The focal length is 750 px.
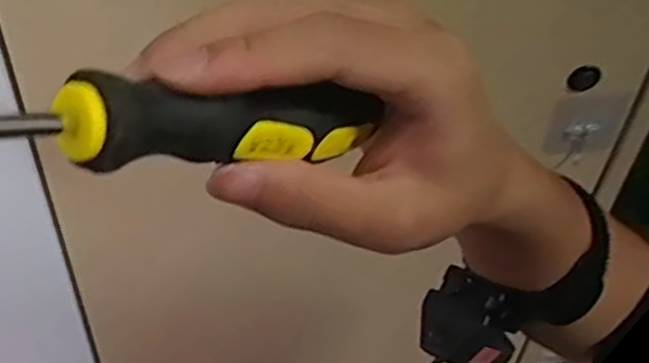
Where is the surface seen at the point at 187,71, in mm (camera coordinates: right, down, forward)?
(-33, -26, 178)

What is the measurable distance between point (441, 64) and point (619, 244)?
250 mm

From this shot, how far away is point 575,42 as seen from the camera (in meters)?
0.53

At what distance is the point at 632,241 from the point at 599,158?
0.18m

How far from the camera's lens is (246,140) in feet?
0.66

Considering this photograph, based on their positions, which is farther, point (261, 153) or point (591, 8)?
point (591, 8)

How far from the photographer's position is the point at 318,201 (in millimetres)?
215

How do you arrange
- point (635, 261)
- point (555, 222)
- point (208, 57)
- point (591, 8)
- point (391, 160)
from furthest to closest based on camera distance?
point (591, 8) > point (635, 261) > point (555, 222) > point (391, 160) > point (208, 57)

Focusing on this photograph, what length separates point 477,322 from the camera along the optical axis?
36.2 cm

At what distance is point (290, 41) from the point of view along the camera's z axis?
0.19 metres

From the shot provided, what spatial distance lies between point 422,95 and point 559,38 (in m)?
0.35

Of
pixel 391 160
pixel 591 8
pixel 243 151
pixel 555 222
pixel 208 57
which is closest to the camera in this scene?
pixel 208 57

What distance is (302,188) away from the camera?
0.21m

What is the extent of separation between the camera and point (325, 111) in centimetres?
21.6

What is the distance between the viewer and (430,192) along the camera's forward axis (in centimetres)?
22.7

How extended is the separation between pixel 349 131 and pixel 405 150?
0.02m

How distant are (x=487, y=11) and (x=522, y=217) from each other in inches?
9.75

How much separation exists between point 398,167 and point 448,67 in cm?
3.3

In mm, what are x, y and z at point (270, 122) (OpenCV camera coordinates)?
(-15, -16, 200)

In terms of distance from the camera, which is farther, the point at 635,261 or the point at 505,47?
the point at 505,47

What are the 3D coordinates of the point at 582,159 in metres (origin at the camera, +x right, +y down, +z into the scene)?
(0.199, -0.017, 0.580)

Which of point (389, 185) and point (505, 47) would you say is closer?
point (389, 185)

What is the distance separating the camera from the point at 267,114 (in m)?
0.20
